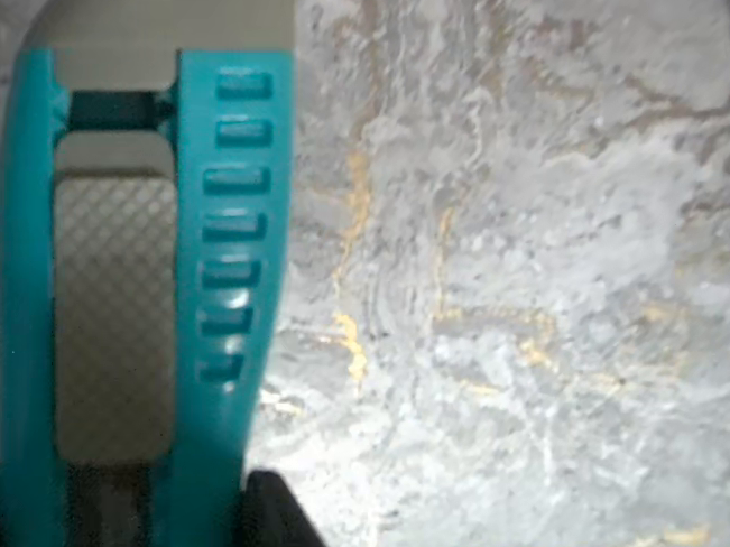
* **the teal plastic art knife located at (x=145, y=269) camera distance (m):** 0.076
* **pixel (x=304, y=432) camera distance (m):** 0.173
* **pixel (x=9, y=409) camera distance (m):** 0.078
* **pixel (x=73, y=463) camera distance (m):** 0.081
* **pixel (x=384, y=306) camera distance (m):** 0.172
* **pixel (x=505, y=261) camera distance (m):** 0.176
